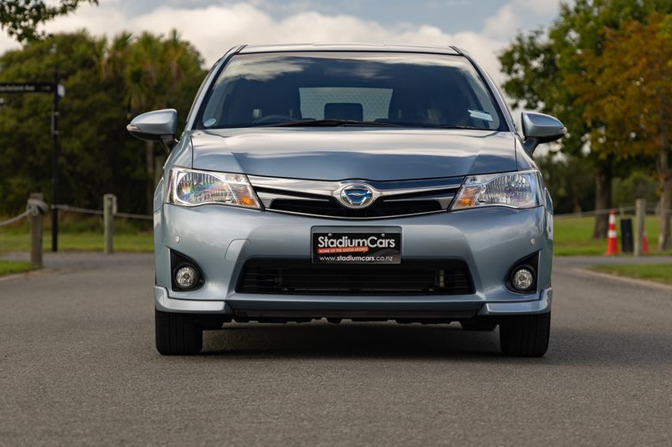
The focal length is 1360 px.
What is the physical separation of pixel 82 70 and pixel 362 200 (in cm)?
5665

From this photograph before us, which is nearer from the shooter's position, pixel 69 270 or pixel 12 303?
pixel 12 303

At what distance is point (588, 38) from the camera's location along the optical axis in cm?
4647

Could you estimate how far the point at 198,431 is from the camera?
203 inches

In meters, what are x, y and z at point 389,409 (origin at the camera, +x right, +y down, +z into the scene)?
(0.22, 0.77, 5.67)

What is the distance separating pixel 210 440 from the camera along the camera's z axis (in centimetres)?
498

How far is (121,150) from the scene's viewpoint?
205ft

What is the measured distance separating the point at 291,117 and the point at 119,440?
3.50 meters

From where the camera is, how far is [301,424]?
17.3 ft

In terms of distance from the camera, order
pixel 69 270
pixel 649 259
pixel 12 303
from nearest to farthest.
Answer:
pixel 12 303 < pixel 69 270 < pixel 649 259

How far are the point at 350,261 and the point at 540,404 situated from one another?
1.51 metres

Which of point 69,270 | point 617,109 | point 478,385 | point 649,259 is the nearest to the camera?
point 478,385

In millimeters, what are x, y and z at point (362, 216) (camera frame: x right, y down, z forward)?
(140, -37, 7062)

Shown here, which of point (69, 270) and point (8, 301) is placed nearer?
point (8, 301)

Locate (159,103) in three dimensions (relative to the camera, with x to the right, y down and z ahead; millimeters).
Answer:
(-7824, -5345, 60540)

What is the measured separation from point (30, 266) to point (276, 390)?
14.6 m

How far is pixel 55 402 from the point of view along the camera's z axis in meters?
5.96

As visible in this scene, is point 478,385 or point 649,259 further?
point 649,259

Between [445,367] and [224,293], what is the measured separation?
1214 mm

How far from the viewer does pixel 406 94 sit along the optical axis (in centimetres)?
840

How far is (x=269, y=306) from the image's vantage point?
7.16 meters

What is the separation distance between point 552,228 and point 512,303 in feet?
1.83

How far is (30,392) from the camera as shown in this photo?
6.25m
